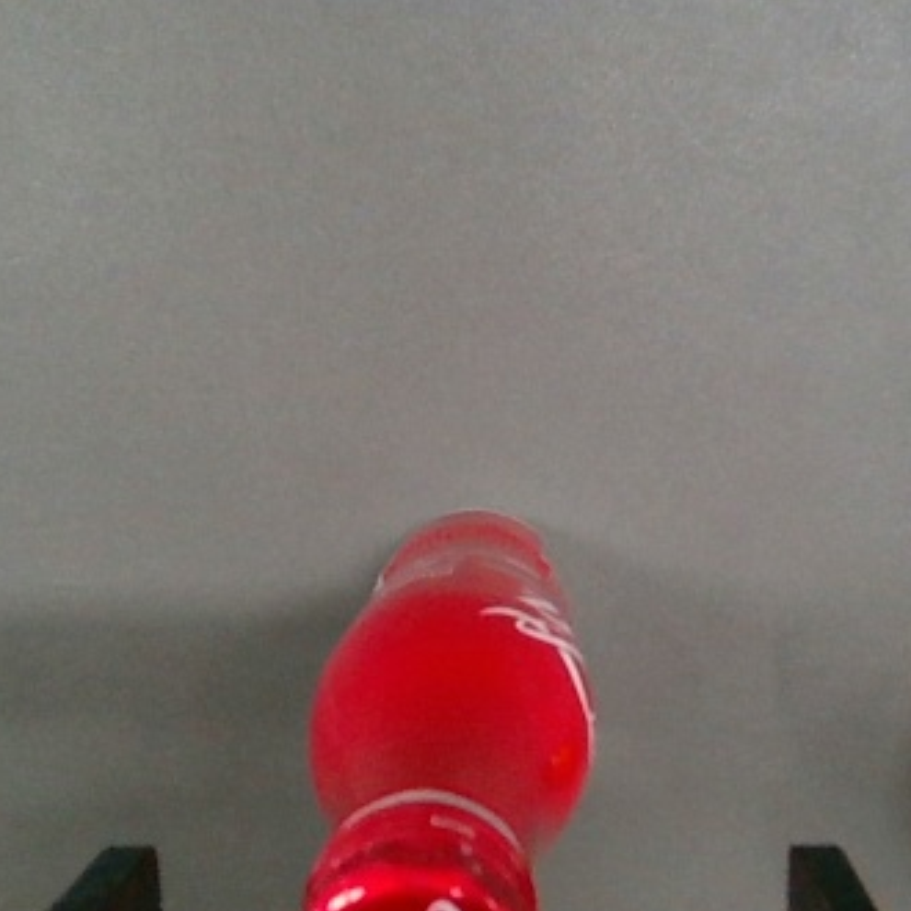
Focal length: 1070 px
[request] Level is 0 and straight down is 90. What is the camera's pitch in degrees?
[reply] 84
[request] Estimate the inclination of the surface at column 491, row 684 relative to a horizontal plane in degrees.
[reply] 74
